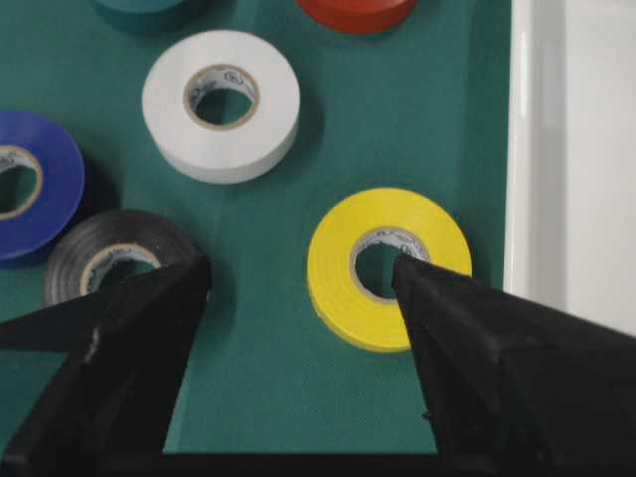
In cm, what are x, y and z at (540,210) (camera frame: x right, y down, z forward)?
(11.1, -1.8, 31.8)

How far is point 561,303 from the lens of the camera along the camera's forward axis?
0.996 feet

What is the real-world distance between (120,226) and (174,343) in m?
0.175

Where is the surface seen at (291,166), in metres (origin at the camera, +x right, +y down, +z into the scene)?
(-0.011, -0.041, 0.325)

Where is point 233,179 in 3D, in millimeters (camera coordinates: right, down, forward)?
(-39, -33, 315)

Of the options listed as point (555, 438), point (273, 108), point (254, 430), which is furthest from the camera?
point (273, 108)

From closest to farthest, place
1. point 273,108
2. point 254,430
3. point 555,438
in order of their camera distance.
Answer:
point 555,438
point 254,430
point 273,108

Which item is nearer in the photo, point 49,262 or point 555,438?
point 555,438

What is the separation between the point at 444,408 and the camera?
12.2 cm

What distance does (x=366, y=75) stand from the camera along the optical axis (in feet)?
1.120

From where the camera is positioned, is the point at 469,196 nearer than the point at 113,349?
No

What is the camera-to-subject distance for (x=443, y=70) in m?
0.343

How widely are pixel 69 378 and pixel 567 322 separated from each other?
7.3 cm

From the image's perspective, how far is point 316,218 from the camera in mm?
316

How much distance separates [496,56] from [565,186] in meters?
0.081

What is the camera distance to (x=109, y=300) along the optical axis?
11.1cm

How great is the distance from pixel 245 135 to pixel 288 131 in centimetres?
2.0

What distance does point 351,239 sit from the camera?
0.966ft

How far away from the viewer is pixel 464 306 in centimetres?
11.0

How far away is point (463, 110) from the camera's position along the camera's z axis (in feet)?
1.102

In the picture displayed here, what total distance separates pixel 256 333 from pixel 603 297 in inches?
6.47

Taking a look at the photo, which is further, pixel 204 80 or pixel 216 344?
pixel 204 80
